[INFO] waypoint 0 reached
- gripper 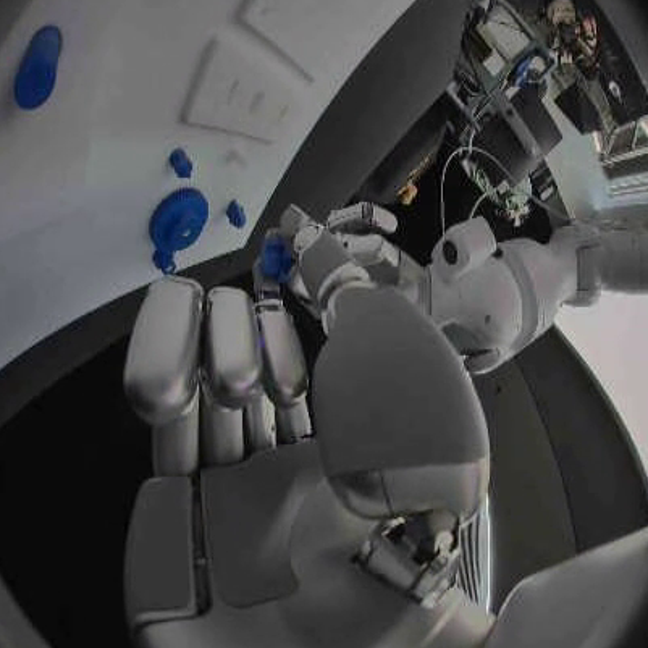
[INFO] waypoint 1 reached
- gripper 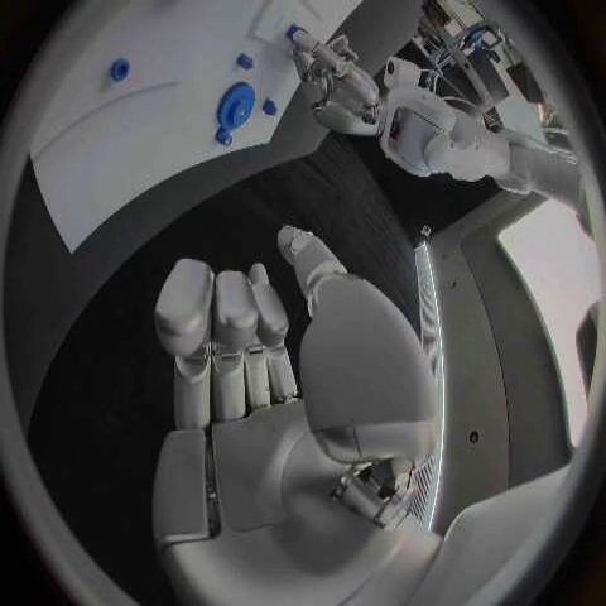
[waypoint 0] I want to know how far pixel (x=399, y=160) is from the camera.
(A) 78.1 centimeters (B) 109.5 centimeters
B
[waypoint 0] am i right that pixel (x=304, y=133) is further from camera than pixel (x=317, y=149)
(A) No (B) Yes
A
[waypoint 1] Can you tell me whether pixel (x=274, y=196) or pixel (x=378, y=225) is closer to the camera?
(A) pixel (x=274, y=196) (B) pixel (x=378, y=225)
A
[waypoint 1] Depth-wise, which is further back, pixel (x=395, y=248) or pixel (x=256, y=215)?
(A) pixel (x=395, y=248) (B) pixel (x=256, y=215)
A
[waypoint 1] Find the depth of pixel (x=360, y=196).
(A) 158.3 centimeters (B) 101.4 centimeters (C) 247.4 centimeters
A
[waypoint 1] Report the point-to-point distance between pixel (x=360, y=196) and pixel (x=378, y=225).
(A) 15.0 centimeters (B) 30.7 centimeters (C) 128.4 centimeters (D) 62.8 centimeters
B
